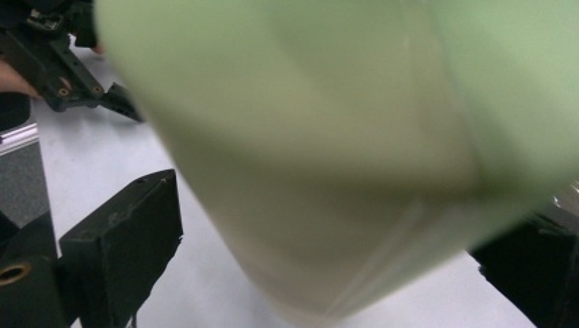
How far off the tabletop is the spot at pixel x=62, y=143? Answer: It's 0.0 centimetres up.
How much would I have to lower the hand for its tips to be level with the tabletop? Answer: I'd estimate 10.2 centimetres.
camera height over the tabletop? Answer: The camera is at 20.2 centimetres.
